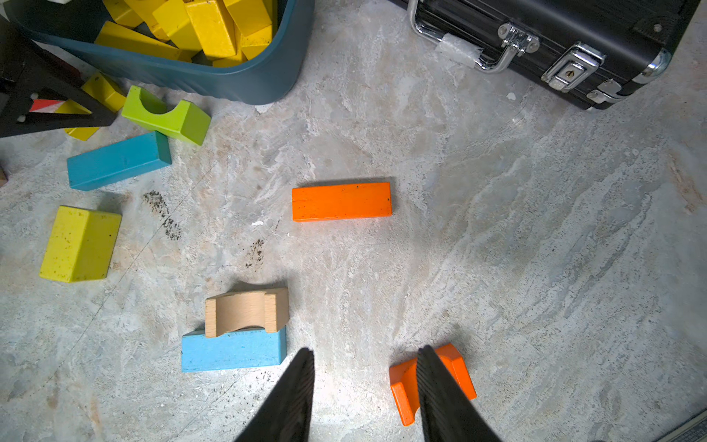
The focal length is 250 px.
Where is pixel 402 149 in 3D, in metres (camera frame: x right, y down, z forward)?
(0.045, -0.064, 0.244)

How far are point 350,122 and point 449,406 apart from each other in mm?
230

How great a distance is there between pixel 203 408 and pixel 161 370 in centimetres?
5.0

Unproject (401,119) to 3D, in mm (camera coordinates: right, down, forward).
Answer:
(44, -92, 248)

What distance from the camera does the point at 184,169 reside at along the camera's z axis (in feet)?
0.810

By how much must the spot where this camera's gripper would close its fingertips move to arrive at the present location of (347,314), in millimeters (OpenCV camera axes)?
(-9, 30, 132)

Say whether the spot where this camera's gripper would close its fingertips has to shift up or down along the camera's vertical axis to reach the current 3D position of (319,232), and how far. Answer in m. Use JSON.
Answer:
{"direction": "up", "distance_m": 0.038}

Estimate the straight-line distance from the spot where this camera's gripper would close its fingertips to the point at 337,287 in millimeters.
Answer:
136

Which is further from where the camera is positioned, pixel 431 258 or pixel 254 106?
pixel 254 106

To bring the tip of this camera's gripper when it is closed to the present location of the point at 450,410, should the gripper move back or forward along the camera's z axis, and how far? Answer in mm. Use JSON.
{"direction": "back", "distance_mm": 31}

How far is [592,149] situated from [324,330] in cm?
30.2

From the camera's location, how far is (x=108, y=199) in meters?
0.245

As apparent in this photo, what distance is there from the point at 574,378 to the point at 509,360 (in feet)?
0.188

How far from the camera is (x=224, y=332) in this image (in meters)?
0.209

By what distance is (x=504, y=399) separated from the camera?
0.215 m

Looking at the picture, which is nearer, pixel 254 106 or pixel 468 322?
pixel 468 322

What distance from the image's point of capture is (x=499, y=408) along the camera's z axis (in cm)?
21.4

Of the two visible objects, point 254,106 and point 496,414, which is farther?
point 254,106

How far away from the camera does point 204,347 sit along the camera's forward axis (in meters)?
0.214

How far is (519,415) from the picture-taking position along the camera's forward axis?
213mm

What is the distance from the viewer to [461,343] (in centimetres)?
22.2

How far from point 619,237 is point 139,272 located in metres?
0.452

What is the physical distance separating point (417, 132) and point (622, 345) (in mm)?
255

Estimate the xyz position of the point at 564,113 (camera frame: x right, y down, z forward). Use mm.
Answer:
(205, -97, 245)

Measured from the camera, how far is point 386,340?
0.733 feet
